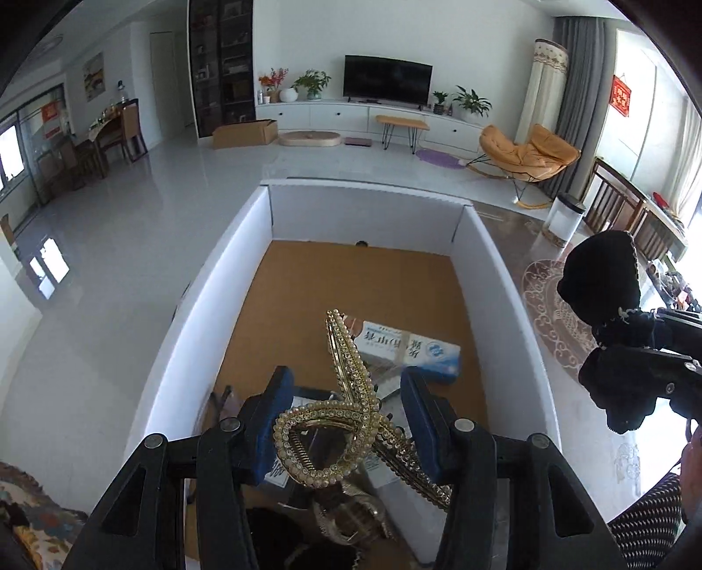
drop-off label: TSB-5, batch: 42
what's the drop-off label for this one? TSB-5
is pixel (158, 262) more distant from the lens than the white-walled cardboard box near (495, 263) Yes.
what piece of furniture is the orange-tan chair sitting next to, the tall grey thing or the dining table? the tall grey curtain
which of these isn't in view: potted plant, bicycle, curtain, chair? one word bicycle
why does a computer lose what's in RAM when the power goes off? RAM is volatile, so it needs constant power to hold its data.
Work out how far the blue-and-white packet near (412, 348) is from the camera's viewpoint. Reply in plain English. Its depth is about 0.251 m.
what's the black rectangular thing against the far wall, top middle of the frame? a TV
